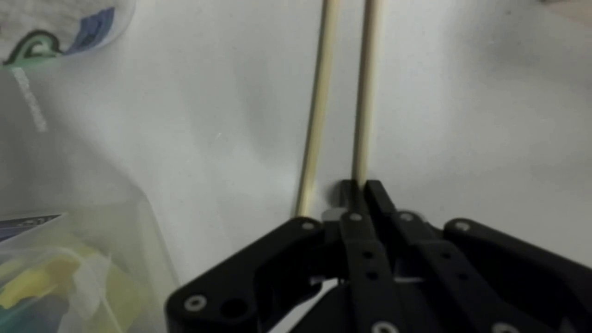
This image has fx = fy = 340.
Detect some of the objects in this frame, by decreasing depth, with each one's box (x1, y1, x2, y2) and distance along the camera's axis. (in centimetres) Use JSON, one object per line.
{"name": "clear plastic container", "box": [0, 72, 179, 333], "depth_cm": 17.3}
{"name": "clear plastic container", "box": [0, 0, 135, 68], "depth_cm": 9.4}

